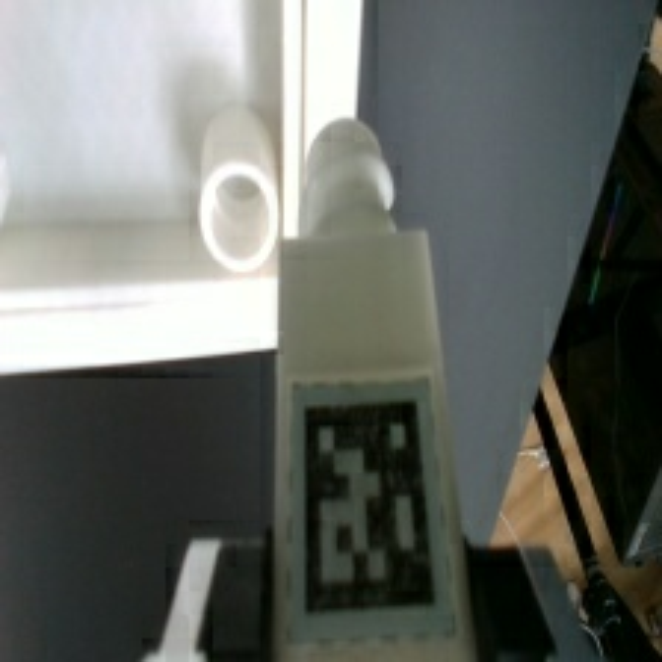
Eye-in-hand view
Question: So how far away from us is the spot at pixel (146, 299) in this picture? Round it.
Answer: I'd say 21 cm.

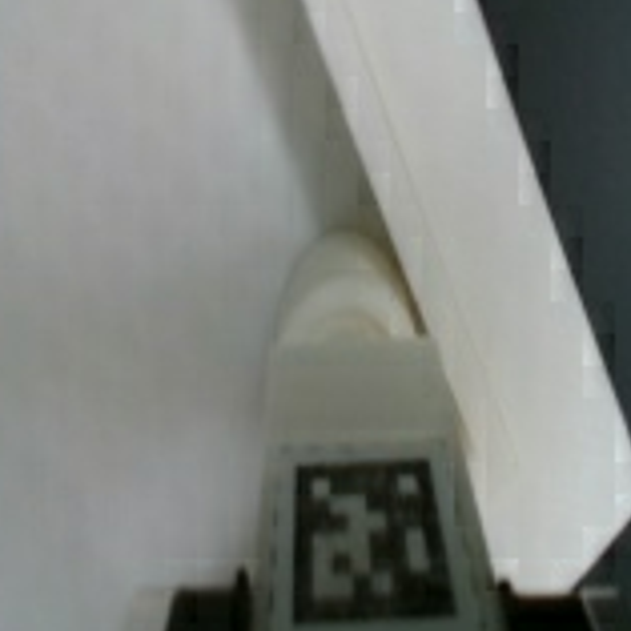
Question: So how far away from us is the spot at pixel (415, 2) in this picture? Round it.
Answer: I'd say 12 cm.

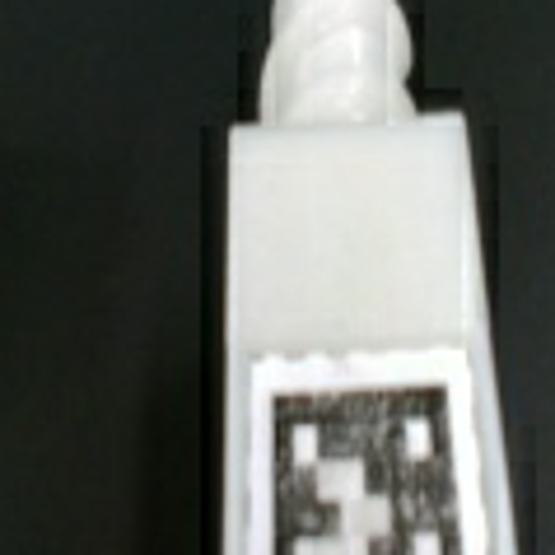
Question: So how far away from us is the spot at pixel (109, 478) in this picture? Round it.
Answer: I'd say 11 cm.

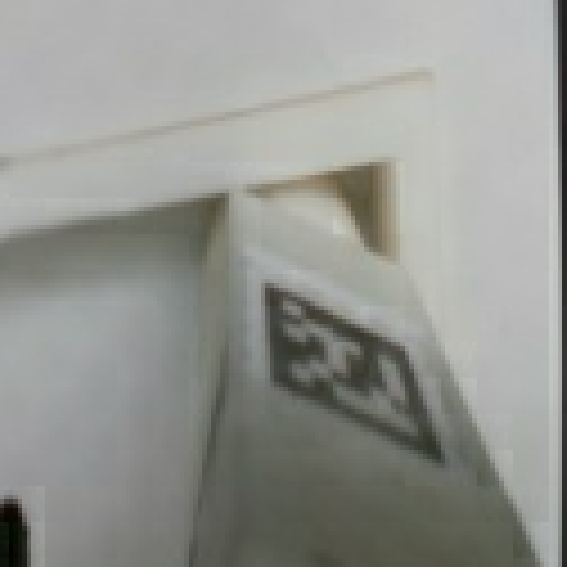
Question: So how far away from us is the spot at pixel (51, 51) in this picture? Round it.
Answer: I'd say 11 cm.

